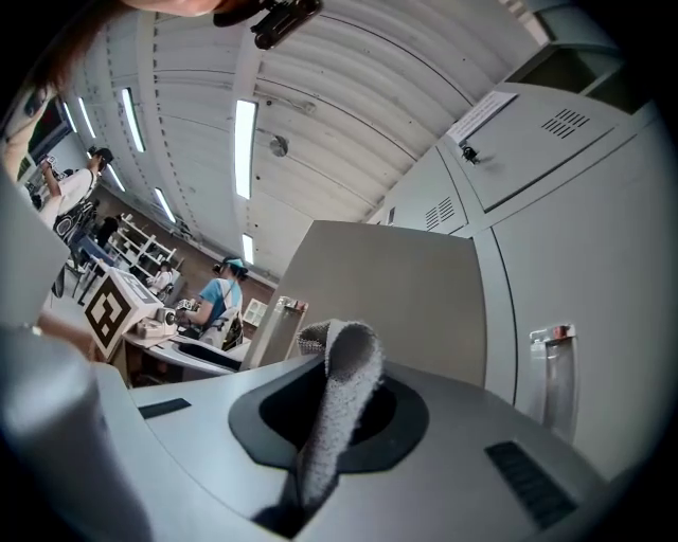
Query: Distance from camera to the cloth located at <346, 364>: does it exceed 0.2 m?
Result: no
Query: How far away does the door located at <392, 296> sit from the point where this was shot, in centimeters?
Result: 17.0 cm
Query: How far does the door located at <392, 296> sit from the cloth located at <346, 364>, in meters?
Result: 0.102 m
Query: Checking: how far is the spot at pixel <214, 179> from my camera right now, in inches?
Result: 83.3 in
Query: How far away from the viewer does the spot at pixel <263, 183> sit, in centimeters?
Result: 202.5 cm
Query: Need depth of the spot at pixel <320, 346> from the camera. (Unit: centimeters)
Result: 10.6 cm
